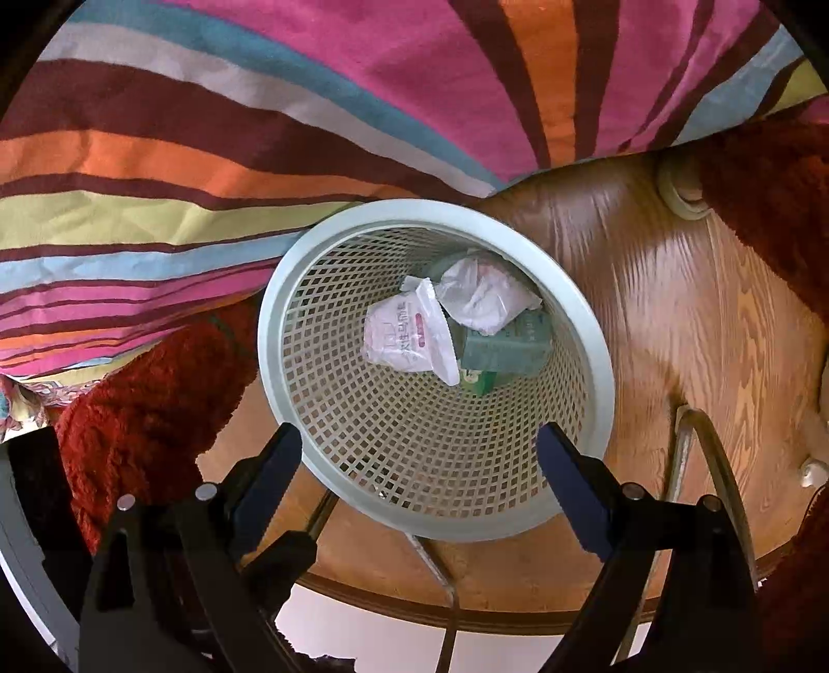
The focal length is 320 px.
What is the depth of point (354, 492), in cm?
25.1
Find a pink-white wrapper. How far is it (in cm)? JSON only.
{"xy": [404, 334], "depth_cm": 27.9}
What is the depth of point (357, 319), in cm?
31.4
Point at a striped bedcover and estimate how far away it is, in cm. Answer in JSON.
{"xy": [259, 130], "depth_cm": 6.1}
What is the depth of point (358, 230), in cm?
17.1
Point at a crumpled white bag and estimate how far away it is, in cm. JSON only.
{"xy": [484, 301], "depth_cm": 25.7}
